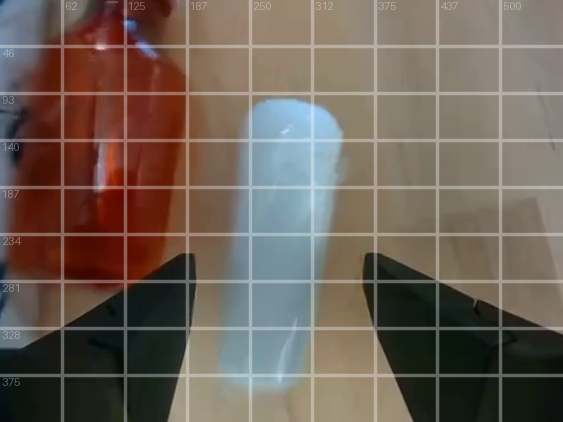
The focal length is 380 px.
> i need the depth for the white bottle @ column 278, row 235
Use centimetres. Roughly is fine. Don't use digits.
Eleven centimetres
